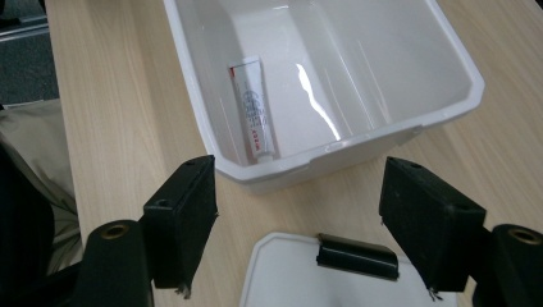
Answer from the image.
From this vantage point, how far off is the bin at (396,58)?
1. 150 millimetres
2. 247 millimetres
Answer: 2
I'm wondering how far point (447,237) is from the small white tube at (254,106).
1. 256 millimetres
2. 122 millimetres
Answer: 1
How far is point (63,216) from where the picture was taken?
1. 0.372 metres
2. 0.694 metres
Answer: 1
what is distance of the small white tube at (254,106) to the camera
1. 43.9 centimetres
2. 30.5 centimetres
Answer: 2
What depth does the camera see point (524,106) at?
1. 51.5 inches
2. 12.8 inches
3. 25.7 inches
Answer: 2
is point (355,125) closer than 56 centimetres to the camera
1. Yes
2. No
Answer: 1
